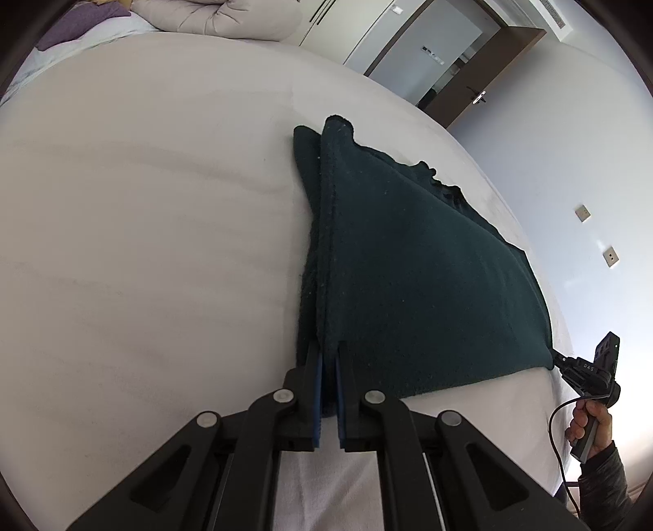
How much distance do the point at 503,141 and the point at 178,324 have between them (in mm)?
2278

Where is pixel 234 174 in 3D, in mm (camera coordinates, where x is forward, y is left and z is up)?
(155, 63, 74)

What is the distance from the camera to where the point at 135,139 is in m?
0.126

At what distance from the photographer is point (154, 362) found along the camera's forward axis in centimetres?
8.1

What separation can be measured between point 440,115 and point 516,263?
2.438 metres

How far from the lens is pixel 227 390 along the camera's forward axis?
0.300ft

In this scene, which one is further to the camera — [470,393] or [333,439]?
[470,393]

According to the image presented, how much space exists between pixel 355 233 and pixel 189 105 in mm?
211

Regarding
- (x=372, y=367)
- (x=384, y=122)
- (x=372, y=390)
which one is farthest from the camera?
(x=384, y=122)

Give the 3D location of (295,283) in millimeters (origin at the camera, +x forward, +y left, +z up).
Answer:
(136, 16, -1)

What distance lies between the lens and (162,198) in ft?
0.387

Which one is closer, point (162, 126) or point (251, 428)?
point (251, 428)

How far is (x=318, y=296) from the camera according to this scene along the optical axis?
0.127m

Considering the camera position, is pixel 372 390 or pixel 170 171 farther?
pixel 170 171

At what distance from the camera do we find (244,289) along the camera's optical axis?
119mm

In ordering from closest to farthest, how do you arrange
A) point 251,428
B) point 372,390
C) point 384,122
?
point 251,428, point 372,390, point 384,122

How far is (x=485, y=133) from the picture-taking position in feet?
5.069

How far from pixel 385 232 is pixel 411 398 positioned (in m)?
0.115

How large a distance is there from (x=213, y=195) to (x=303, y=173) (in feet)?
0.257

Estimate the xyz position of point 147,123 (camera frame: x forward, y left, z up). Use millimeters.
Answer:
(139, 151, 134)

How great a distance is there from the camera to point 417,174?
0.312 metres

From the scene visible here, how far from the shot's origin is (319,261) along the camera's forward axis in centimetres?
13.9

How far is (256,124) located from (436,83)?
4.732 metres
